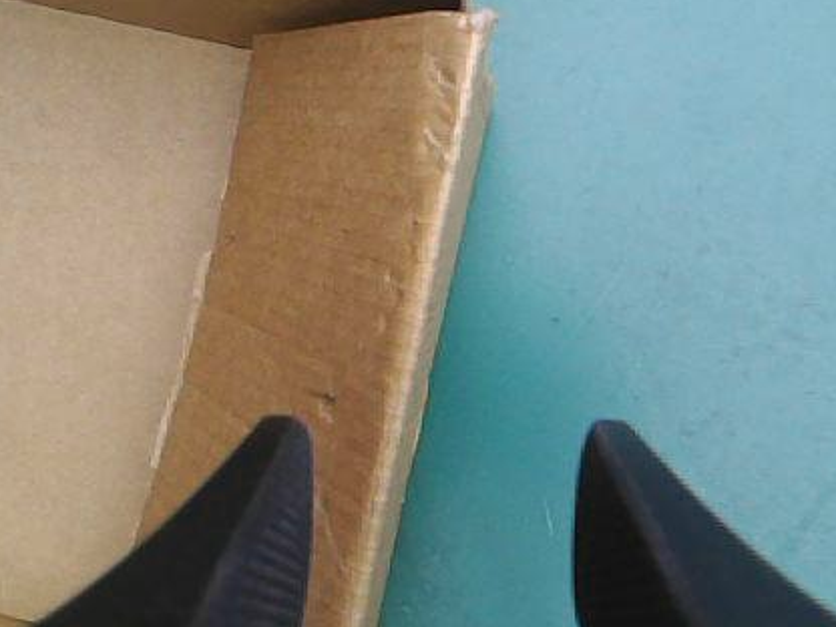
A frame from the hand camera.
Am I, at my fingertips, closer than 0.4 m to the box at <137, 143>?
yes

